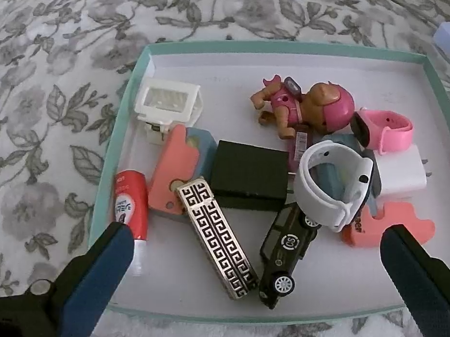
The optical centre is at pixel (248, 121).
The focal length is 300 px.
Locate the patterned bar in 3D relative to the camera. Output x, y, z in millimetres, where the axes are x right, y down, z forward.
-21, 66, 175
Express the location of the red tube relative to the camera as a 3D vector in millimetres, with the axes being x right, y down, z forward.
-86, 51, 188
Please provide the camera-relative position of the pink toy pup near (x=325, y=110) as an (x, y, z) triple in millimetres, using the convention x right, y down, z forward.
52, -20, 212
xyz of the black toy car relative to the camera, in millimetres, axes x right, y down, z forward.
22, 59, 173
